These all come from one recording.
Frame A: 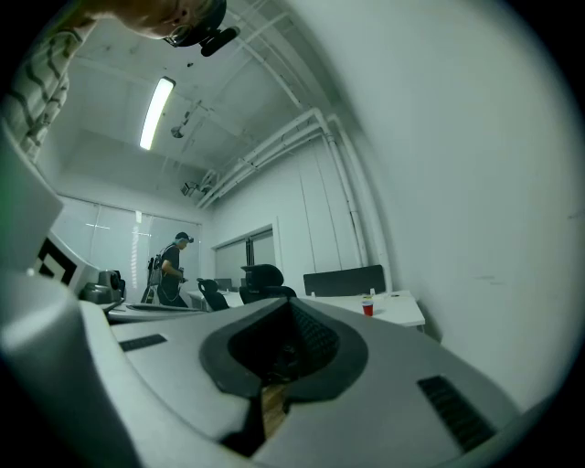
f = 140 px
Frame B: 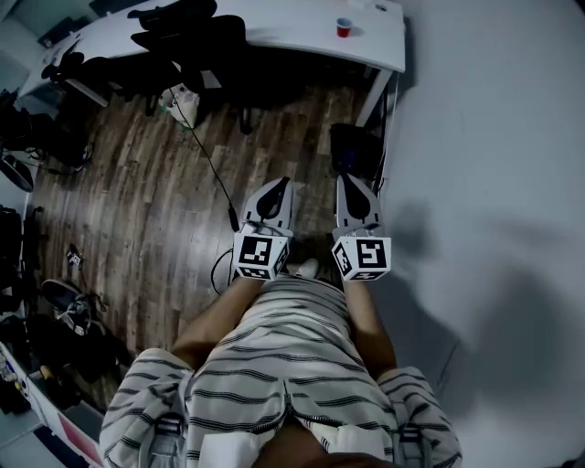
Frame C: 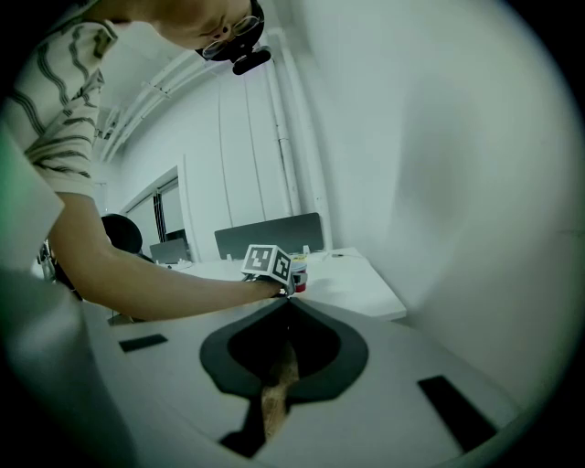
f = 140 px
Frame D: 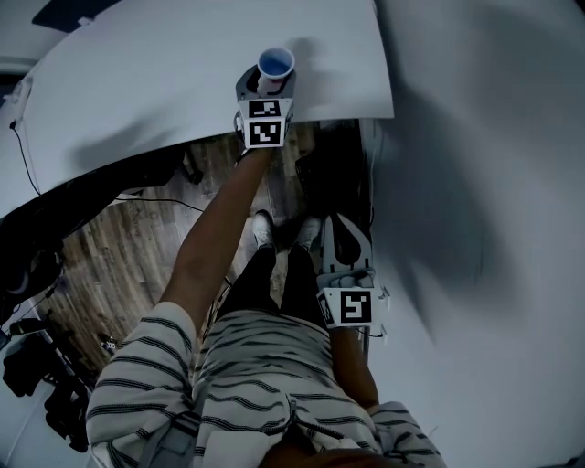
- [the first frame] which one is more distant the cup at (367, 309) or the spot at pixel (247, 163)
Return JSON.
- {"result": "spot at pixel (247, 163)"}
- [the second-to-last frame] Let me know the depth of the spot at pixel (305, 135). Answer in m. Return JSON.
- {"result_m": 0.79}
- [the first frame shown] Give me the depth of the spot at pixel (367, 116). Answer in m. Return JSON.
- {"result_m": 0.87}
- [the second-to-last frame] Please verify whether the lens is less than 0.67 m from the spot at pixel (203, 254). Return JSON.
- {"result": false}
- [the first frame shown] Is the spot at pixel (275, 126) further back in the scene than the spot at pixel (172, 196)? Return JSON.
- {"result": false}
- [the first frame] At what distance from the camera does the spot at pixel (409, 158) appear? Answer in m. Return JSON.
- {"result_m": 0.54}
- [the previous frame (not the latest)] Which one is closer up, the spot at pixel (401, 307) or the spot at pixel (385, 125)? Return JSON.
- {"result": "spot at pixel (401, 307)"}
